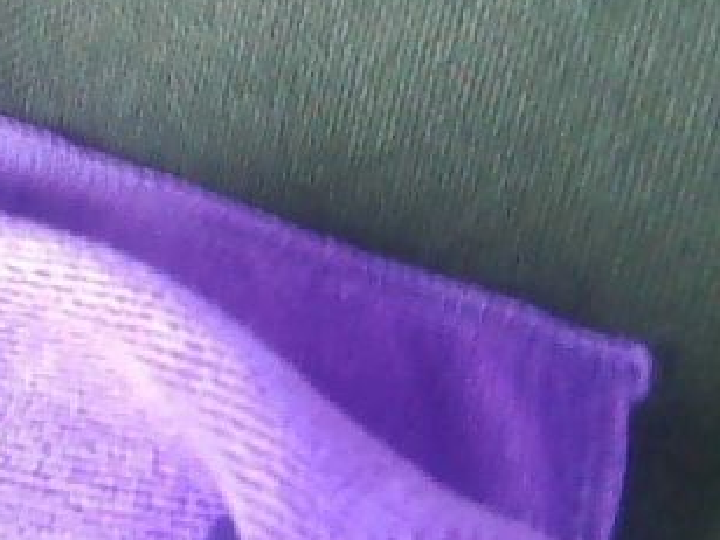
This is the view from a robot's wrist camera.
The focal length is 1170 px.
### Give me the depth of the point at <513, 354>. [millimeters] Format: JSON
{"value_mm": 151}

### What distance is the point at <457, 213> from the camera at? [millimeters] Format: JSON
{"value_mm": 161}

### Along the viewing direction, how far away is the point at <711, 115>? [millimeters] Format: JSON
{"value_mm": 151}

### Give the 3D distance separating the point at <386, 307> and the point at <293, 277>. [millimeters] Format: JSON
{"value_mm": 14}

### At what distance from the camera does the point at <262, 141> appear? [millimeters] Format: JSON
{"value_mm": 170}

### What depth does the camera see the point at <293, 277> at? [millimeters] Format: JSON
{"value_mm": 161}

